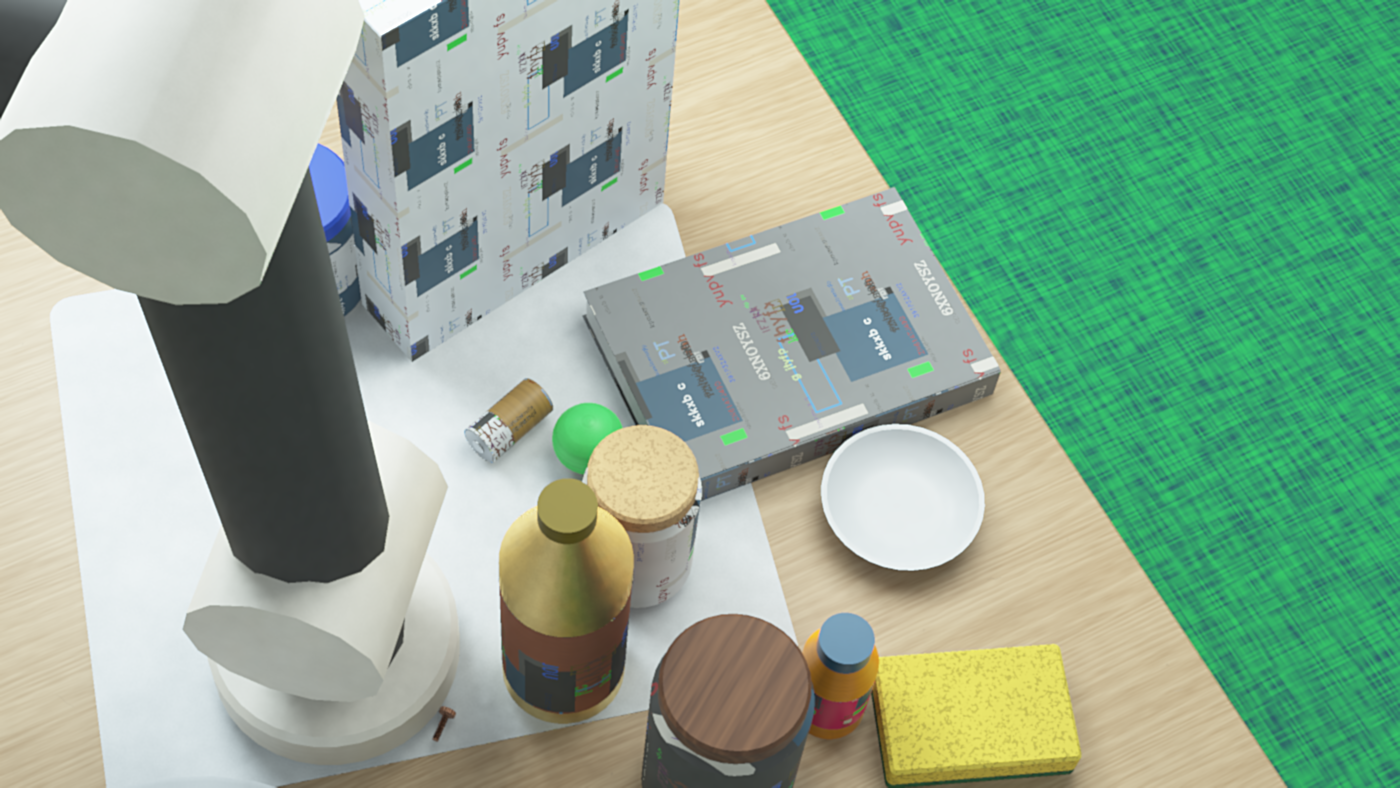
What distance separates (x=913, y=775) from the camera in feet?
3.996

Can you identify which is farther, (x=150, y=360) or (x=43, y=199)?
(x=150, y=360)

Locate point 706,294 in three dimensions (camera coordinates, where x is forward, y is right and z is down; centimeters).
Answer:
(135.7, 0.4, -6.1)

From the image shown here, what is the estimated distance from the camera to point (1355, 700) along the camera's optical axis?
2167mm

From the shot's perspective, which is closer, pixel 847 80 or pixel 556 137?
pixel 556 137

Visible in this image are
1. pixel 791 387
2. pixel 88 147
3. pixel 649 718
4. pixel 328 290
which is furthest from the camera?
pixel 791 387

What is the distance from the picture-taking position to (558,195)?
132.3cm

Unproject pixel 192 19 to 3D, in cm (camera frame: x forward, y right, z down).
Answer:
(77.8, -17.8, -13.2)

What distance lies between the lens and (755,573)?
1.295m

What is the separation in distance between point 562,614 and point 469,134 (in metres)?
0.273

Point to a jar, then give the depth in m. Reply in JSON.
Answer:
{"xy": [650, 505], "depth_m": 1.190}

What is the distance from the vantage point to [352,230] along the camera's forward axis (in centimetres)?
130.3

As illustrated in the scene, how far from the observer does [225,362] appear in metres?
0.908

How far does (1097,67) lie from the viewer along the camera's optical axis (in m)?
2.548

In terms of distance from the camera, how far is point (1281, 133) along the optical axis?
251.6 cm

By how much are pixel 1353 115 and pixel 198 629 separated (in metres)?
1.791

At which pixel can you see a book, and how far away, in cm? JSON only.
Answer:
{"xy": [791, 341], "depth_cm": 134.4}

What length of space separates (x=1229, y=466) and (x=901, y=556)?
108.1 cm

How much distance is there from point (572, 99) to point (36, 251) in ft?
1.217
